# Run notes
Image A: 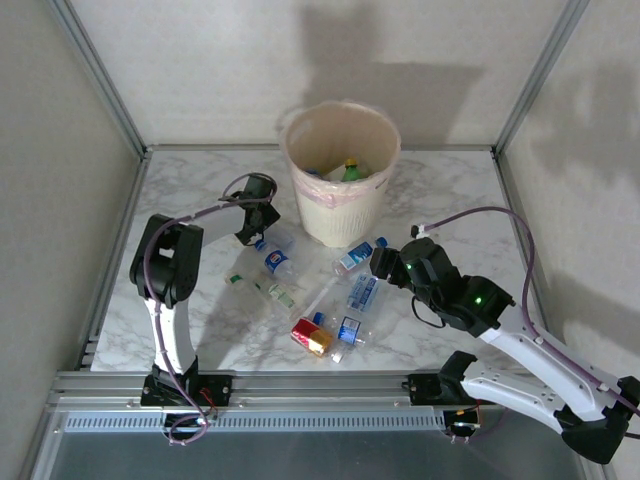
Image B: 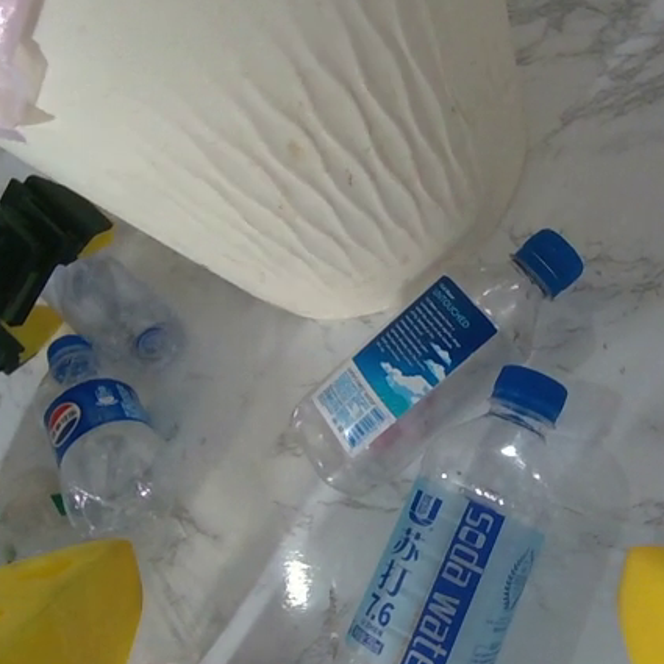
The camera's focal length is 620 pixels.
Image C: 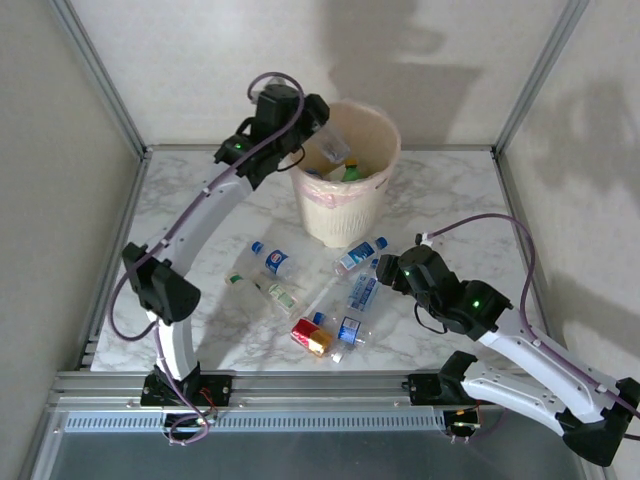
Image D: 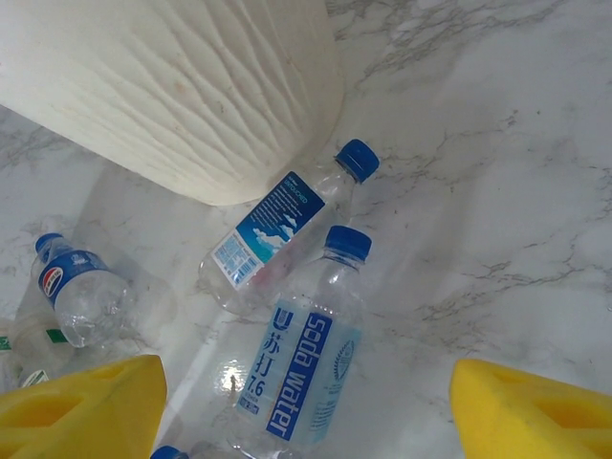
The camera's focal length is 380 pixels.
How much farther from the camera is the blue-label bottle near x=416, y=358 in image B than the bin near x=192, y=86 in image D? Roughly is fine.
7 cm.
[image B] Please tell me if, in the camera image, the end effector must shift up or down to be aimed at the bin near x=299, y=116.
Up.
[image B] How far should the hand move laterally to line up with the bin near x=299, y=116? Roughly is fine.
Left: 3 cm.
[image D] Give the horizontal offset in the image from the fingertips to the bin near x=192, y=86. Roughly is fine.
Left: 7 cm.
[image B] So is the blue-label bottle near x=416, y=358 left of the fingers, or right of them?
Right.
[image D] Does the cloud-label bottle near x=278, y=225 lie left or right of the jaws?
Left.
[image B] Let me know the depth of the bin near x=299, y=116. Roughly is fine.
~21 cm.
